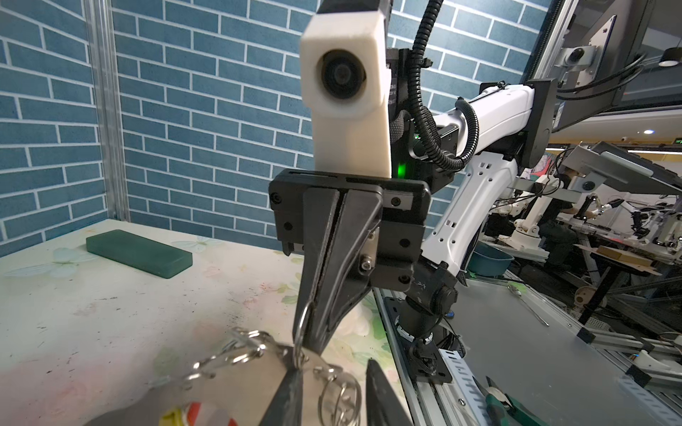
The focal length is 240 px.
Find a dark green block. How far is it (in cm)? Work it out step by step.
Pixel: (133, 250)
Endpoints: (90, 236), (186, 268)
Apparent size = √((186 - 90)² + (268 - 236)²) = 101 px
Actual size ≈ 20.6 cm
Distance = focal length · actual size / apparent size = 240 · 20.6 / 101 = 49.0 cm
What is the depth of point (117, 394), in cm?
27.1
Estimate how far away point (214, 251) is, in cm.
59.3
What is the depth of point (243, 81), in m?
0.581
